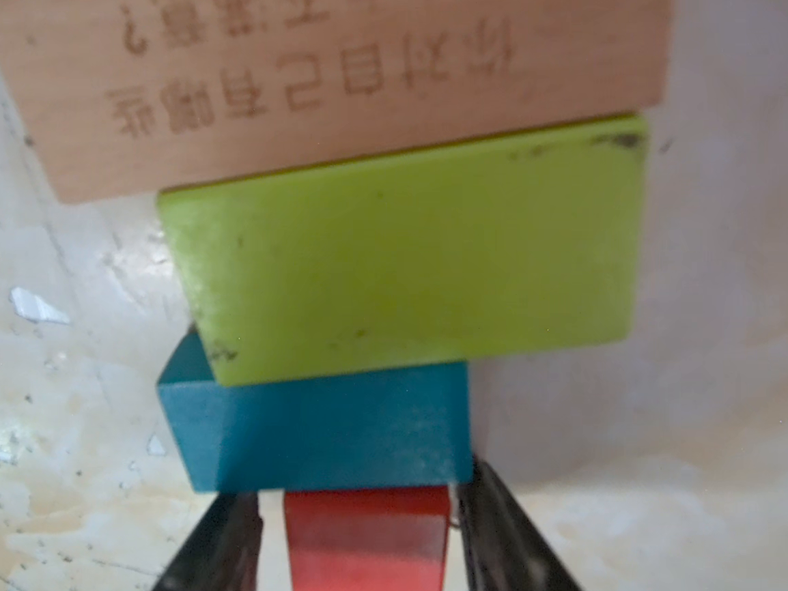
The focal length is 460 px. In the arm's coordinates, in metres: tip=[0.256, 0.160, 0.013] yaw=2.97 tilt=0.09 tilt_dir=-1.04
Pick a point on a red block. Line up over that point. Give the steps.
Red block: pixel (369, 553)
Spot straight below the gripper: (364, 496)
Error right in the picture ≈ 0.001 m
Error up in the picture ≈ -0.001 m
Picture right, in the arm's axes = (cos(yaw), sin(yaw)) = (cos(2.97), sin(2.97)) = (-0.985, 0.171)
Picture up, in the arm's axes = (-sin(yaw), cos(yaw)) = (-0.171, -0.985)
Move = error right · picture right + error up · picture up = 0.001 · (-0.985, 0.171) + (-0.001) · (-0.171, -0.985) = (-0.001, 0.001) m
New position = tip + move = (0.256, 0.160) + (-0.001, 0.001) = (0.255, 0.161) m
Length of the move = √((-0.001)² + 0.001²) = 0.001 m
Already lined up (within 0.02 m)? 0.001 < 0.02, so yes
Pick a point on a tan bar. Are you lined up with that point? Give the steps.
Tan bar: pixel (323, 48)
Spot straight below the gripper: (364, 496)
Error right in the picture ≈ -0.005 m
Error up in the picture ≈ 0.081 m
Picture right, in the arm's axes = (cos(yaw), sin(yaw)) = (cos(2.97), sin(2.97)) = (-0.985, 0.171)
Picture up, in the arm's axes = (-sin(yaw), cos(yaw)) = (-0.171, -0.985)
Move = error right · picture right + error up · picture up = -0.005 · (-0.985, 0.171) + 0.081 · (-0.171, -0.985) = (-0.009, -0.081) m
New position = tip + move = (0.256, 0.160) + (-0.009, -0.081) = (0.247, 0.079) m
Length of the move = √((-0.009)² + (-0.081)²) = 0.081 m
Lined up (within 0.02 m)? 0.081 ≥ 0.02, so no
